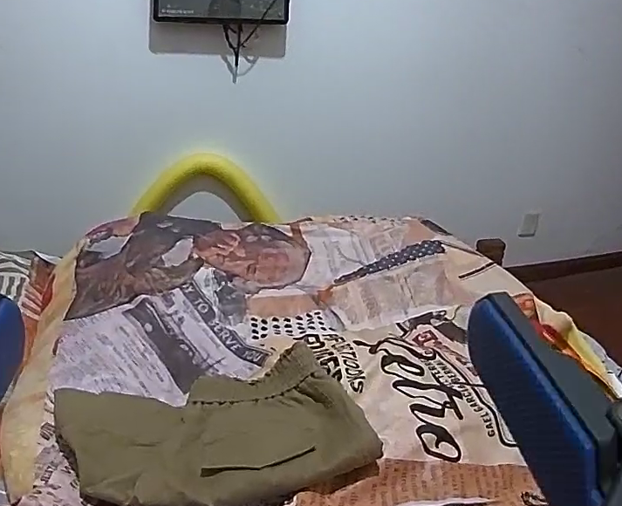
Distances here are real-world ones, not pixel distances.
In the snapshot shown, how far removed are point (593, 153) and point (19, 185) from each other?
7.207 ft

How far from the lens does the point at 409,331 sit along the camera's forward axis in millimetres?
827

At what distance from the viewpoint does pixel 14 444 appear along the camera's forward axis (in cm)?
53.1

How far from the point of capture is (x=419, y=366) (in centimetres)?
68.8

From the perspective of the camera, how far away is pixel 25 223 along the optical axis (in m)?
1.594

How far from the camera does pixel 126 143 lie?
1569 mm

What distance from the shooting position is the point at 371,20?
1.585 meters

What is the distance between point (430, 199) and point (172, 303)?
1.282 metres

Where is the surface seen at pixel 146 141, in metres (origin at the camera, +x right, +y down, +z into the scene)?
(-0.510, -0.338, 1.583)

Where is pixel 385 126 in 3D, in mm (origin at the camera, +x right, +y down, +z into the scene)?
(251, -412, 1743)

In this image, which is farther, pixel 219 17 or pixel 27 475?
pixel 219 17

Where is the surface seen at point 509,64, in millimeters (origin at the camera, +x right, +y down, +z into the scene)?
(734, -644, 1760)

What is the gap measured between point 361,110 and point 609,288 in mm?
1404

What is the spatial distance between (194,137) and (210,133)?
0.166 feet

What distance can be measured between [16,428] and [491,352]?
2.032 feet

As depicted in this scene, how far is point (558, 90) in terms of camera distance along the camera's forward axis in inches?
73.07

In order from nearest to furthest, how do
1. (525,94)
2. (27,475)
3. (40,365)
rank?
(27,475) → (40,365) → (525,94)

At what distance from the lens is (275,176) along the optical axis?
5.664ft

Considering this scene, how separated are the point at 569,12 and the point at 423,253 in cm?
144.0

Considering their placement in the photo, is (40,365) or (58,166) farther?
(58,166)

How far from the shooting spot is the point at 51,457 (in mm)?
525

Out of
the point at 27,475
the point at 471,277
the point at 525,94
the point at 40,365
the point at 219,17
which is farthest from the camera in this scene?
the point at 525,94

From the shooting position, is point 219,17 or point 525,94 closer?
point 219,17
